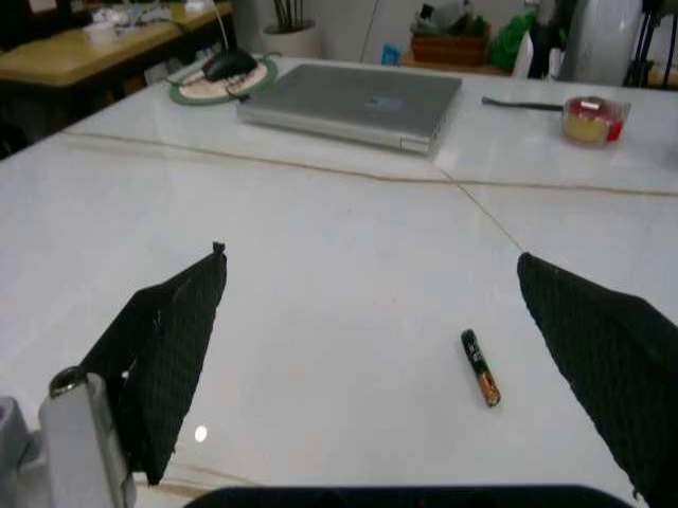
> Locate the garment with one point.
not in this picture
> Estimate depth: the small battery. Roughly is fine. Say it as you would aloud.
two hundred twenty-four millimetres
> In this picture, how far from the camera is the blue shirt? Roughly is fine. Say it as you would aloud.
no blue shirt in view
> Find the real distance, not the image one, between the spot at (x=395, y=100) and the spot at (x=654, y=254). Roughly is fine. Say it as you would aloud.
three hundred twenty-five millimetres
